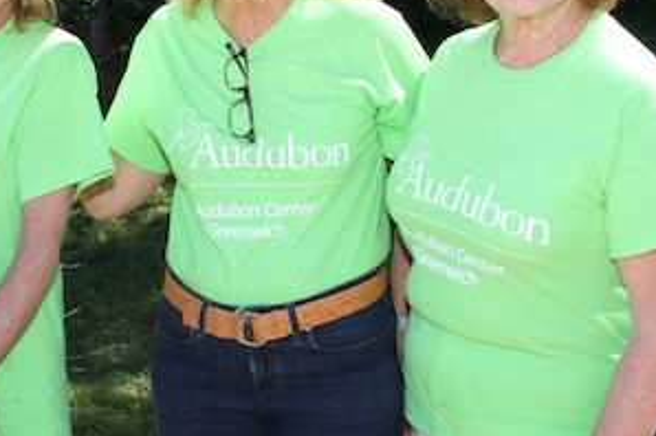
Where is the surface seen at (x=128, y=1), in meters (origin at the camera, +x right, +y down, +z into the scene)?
(-1.59, -1.73, 8.43)

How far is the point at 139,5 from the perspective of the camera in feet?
28.2

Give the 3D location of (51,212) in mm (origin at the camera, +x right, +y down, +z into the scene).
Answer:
(-545, -10, 2088)

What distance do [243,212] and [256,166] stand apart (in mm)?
95

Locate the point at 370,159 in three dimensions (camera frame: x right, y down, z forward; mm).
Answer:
(85, -118, 2191)

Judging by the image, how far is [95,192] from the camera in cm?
232

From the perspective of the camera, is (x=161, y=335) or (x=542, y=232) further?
(x=161, y=335)

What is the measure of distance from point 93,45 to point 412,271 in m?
6.93

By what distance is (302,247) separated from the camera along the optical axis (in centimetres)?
209

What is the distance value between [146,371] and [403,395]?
2575 millimetres

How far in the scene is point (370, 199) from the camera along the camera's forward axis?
7.18 ft

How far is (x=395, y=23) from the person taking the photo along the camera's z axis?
2.24 m

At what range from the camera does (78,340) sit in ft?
16.3

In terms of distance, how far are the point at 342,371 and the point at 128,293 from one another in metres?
3.56

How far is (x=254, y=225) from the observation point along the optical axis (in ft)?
6.87

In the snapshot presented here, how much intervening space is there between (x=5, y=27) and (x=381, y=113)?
2.65 ft

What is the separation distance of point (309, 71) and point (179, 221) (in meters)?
0.43

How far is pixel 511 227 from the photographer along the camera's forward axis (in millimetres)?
1906

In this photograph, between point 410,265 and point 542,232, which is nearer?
point 542,232

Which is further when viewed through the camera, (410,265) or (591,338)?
(410,265)

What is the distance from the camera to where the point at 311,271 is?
2088 mm
